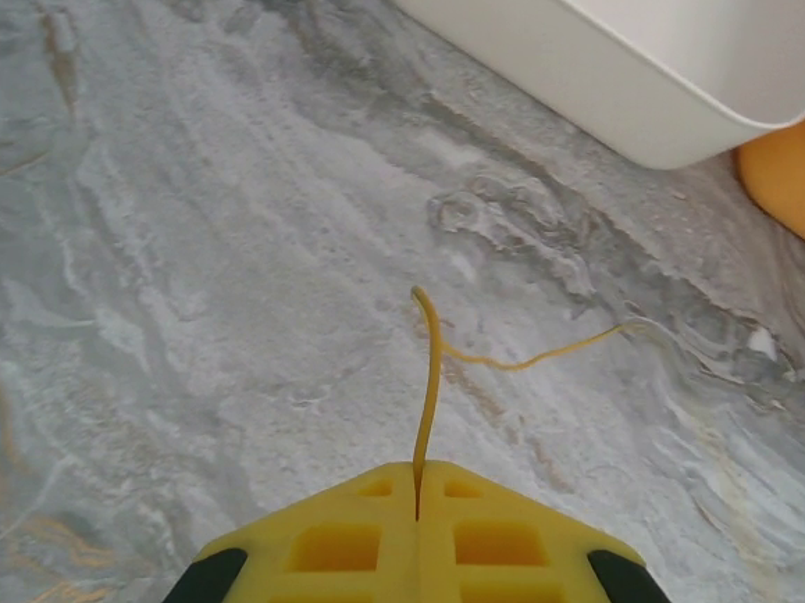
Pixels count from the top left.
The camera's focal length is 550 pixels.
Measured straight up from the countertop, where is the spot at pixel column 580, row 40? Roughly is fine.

Its height is 64 mm.

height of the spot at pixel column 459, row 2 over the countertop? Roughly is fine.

Its height is 39 mm.

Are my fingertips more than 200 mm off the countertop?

no

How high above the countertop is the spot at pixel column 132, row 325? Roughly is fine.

Its height is 0 mm.

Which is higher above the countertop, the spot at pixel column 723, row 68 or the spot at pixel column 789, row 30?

It's the spot at pixel column 789, row 30.

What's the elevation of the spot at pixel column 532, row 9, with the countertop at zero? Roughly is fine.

Its height is 62 mm.

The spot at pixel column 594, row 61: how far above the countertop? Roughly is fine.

Its height is 58 mm.

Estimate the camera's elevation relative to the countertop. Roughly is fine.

It's 250 mm up.

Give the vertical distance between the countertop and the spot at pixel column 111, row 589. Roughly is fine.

Its height is 0 mm.

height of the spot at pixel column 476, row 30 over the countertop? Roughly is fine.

It's 30 mm up.

